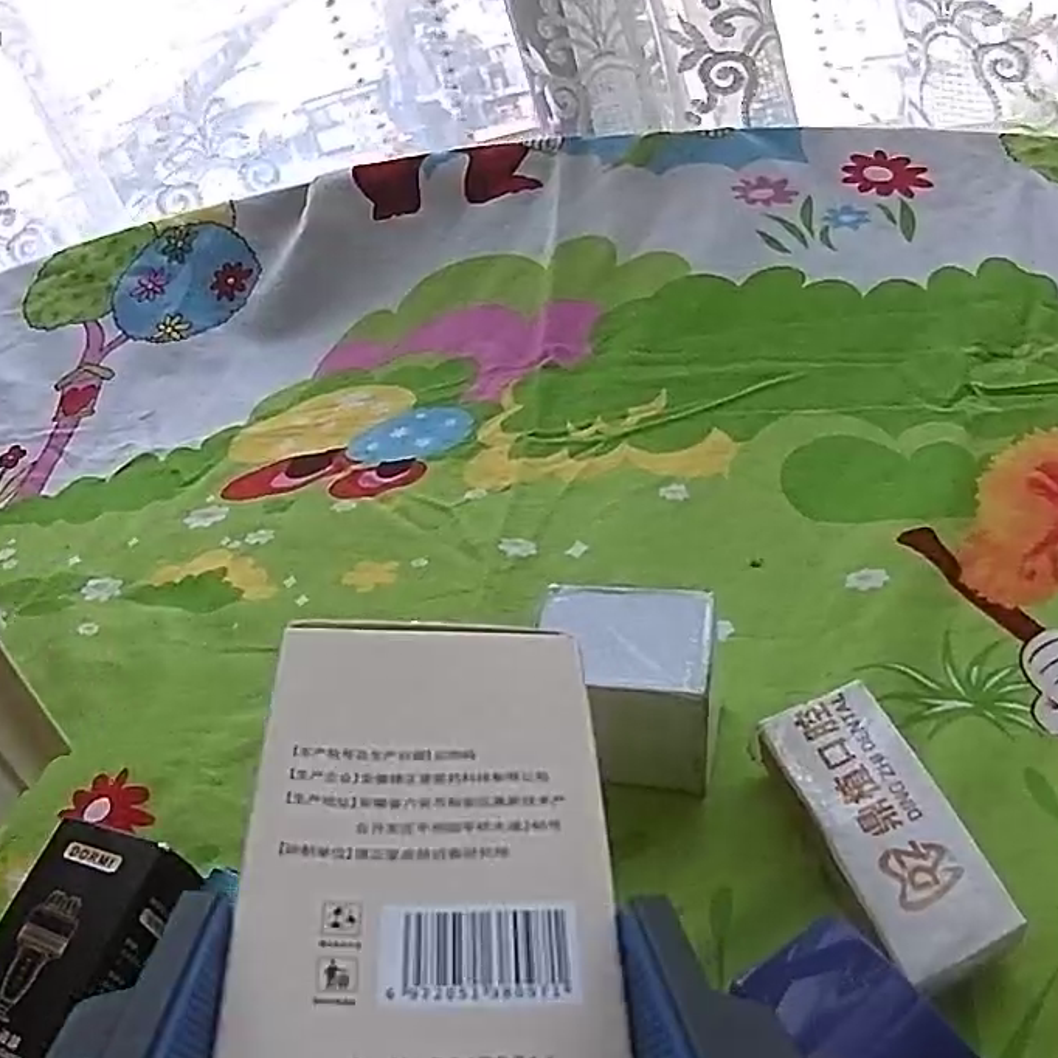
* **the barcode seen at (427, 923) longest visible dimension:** 2 centimeters
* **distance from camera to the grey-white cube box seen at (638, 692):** 21 centimeters
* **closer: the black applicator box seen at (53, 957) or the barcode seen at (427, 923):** The barcode
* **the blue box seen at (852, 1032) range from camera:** 16 centimeters
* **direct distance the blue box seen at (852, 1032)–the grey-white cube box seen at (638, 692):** 9 centimeters
